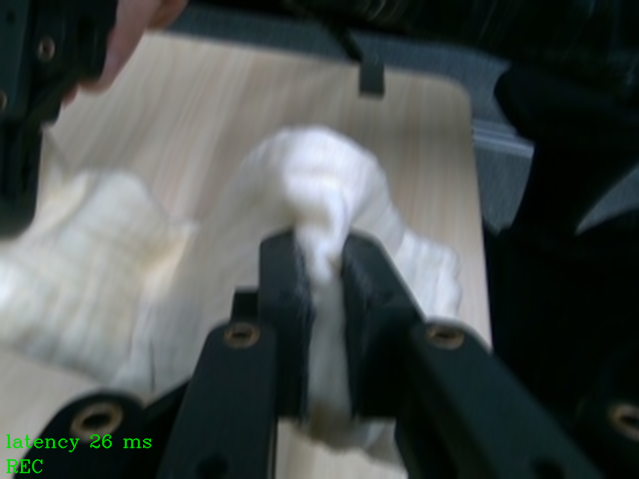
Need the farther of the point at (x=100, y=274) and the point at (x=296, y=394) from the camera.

the point at (x=100, y=274)

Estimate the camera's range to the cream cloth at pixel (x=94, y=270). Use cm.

about 15.7 centimeters

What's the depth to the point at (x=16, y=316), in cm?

about 12.7 centimeters

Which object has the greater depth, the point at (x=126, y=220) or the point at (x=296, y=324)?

the point at (x=126, y=220)

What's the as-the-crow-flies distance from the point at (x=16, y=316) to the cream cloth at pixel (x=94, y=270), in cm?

about 3.4 centimeters

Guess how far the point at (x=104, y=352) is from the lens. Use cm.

about 15.3 centimeters

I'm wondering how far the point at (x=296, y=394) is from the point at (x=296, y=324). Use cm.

about 1.3 centimeters

